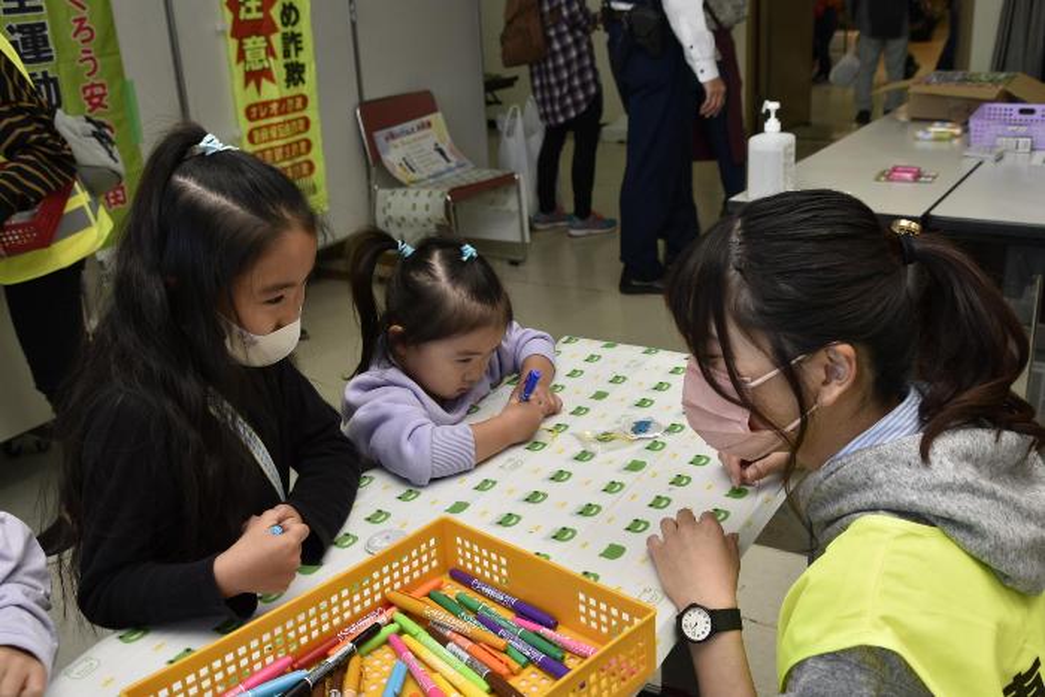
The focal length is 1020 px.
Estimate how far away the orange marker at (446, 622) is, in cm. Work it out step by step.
Edge pixels: (385, 594), (505, 649)
Actual span across the line of sight ≈ 14.0 cm
Span in pixels = √((505 - 385)² + (649 - 594)²) = 132 px
Distance = focal length × actual span / span in pixels = 1020 × 14.0 / 132 = 108.2 cm
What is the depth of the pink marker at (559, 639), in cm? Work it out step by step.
Edge pixels: (511, 621), (594, 654)
Actual span across the line of sight ≈ 9.2 cm
Span in pixels = √((594 - 511)² + (654 - 621)²) = 89 px
Distance = focal length × actual span / span in pixels = 1020 × 9.2 / 89 = 105.4 cm
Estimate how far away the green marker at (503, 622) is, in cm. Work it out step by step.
Edge pixels: (455, 595), (563, 660)
Actual span across the line of sight ≈ 13.2 cm
Span in pixels = √((563 - 455)² + (660 - 595)²) = 126 px
Distance = focal length × actual span / span in pixels = 1020 × 13.2 / 126 = 106.9 cm
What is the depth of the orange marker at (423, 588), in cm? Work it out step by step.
Edge pixels: (412, 596), (442, 578)
Actual span across the line of sight ≈ 4.0 cm
Span in pixels = √((442 - 412)² + (596 - 578)²) = 35 px
Distance = focal length × actual span / span in pixels = 1020 × 4.0 / 35 = 116.6 cm
